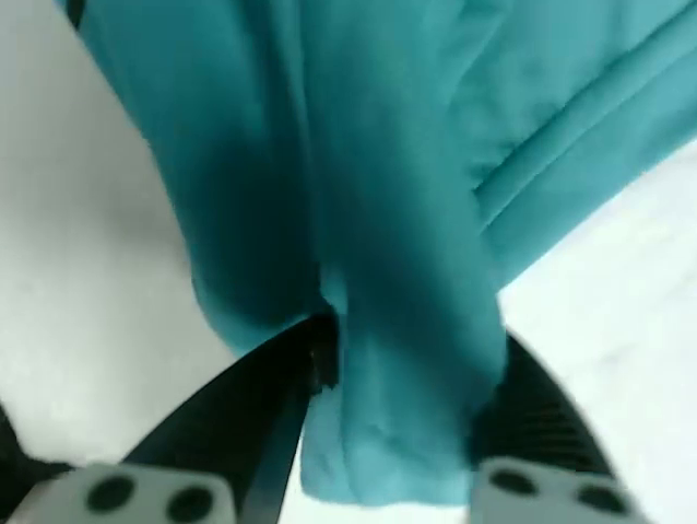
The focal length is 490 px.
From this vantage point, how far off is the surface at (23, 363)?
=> 15.5 centimetres
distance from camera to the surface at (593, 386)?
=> 15.9 centimetres
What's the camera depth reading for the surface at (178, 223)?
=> 13.2 centimetres
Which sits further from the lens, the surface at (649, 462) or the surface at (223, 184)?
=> the surface at (649, 462)
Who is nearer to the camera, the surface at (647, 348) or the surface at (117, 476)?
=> the surface at (117, 476)
